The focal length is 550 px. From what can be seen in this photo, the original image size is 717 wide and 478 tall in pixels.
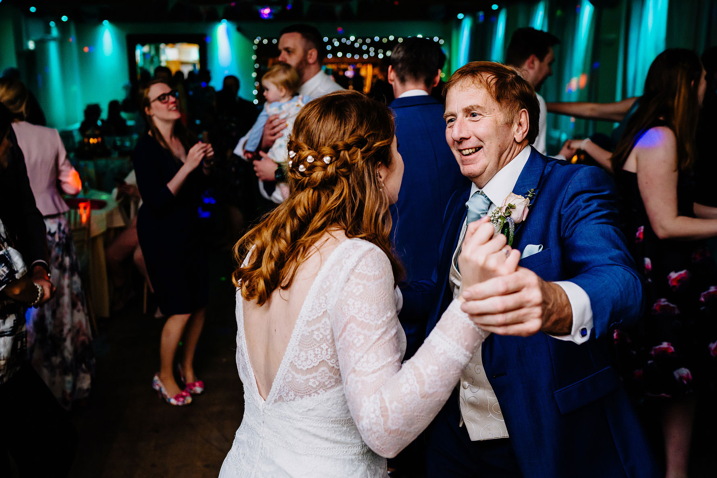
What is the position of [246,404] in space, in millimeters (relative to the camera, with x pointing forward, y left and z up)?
(1241, 252, -371)

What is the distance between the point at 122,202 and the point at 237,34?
7.43 meters

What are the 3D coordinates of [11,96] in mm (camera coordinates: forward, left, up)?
(2854, 1788, 733)

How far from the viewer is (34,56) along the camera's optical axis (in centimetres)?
877

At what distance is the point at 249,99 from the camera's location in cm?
1170

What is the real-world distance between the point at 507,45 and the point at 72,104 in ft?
26.7

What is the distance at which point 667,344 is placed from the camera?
7.48 feet

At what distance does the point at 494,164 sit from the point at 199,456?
200cm

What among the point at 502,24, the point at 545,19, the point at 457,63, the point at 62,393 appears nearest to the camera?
the point at 62,393

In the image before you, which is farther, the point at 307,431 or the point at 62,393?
the point at 62,393

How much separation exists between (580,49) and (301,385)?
6.89 meters

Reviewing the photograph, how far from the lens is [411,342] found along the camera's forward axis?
6.79 feet

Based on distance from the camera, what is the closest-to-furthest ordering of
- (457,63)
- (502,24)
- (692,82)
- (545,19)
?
(692,82) → (545,19) → (502,24) → (457,63)

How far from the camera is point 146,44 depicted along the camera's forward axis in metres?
11.1

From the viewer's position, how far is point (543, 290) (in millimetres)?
800

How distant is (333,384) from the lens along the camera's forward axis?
1.09 metres

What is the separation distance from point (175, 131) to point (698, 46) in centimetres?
411

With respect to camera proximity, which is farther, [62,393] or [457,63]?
[457,63]

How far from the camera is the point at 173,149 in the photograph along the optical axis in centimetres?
303

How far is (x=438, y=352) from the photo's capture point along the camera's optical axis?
87cm

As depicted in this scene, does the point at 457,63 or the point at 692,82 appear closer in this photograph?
the point at 692,82

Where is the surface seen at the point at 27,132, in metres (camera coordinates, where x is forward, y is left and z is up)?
(2.89, 1.73, 0.55)

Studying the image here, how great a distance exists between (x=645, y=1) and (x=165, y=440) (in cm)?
571
